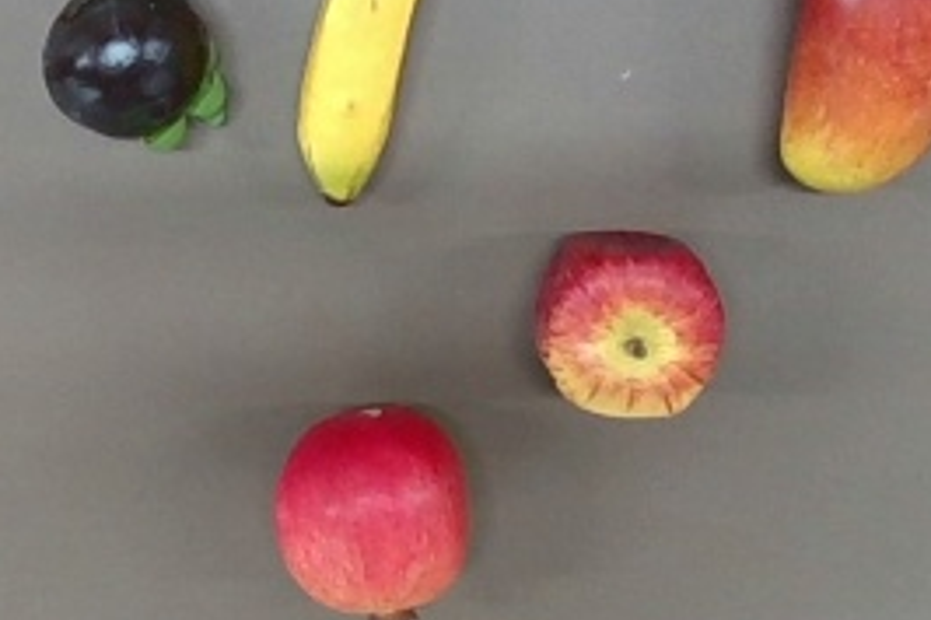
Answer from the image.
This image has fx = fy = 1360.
Looking at the pomegranate, how wide is it? I need it in metres. -> 0.074 m
Camera distance of the apple? I need it in metres. -> 0.469 m
depth from camera for the pomegranate
I need it in metres. -> 0.495 m
